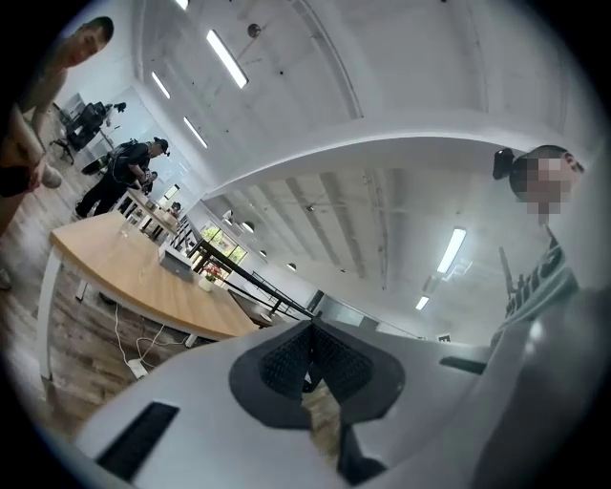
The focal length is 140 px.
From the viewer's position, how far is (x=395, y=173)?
2.03 m

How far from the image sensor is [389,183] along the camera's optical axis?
7.264ft

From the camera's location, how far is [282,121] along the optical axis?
8.158ft

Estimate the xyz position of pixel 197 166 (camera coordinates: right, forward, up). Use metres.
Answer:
(-3.978, 4.113, 2.874)

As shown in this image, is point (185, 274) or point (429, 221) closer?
point (185, 274)

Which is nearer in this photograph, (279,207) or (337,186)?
(337,186)

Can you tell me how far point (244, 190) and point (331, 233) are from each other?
4.21 m

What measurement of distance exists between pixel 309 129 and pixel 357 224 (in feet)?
8.63

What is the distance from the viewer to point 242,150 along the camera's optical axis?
3948 mm

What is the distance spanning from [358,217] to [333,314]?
494.3cm

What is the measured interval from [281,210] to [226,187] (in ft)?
9.02

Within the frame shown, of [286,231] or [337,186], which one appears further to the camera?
[286,231]

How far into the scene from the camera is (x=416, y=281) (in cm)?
376.9

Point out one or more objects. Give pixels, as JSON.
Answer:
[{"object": "table", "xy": [125, 278]}]

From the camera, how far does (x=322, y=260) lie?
24.646ft

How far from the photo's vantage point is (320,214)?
4.64m

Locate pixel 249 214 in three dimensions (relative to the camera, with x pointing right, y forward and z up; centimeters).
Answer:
(-305.2, 732.2, 167.3)

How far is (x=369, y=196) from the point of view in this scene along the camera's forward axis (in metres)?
2.50
